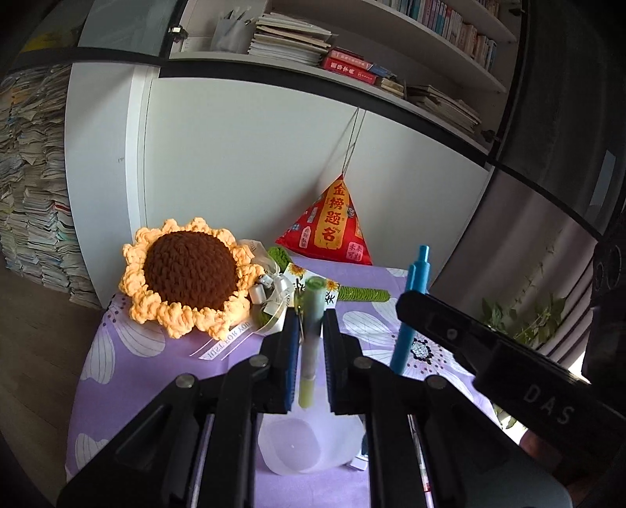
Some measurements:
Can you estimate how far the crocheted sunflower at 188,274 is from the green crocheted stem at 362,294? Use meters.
As the crow flies, the green crocheted stem at 362,294 to the crocheted sunflower at 188,274 is 0.273 m.
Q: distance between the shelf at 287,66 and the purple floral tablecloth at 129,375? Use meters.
Measured point to point, the shelf at 287,66 and the purple floral tablecloth at 129,375 are 0.626 m apart.
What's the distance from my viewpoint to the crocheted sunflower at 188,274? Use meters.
The crocheted sunflower at 188,274 has a depth from the camera of 0.255 m.
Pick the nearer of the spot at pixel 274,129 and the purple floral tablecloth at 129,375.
The nearer to the camera, of the spot at pixel 274,129 and the purple floral tablecloth at 129,375, is the purple floral tablecloth at 129,375.
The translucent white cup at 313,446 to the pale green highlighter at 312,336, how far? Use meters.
The Euclidean distance from the translucent white cup at 313,446 to the pale green highlighter at 312,336 measures 0.181 m.
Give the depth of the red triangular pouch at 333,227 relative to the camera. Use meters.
From the lens, the red triangular pouch at 333,227 is about 0.516 m away.
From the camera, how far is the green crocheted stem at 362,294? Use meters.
The green crocheted stem at 362,294 has a depth from the camera of 0.396 m.
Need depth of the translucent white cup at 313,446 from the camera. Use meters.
The camera's distance to the translucent white cup at 313,446 comes out to 0.194 m.
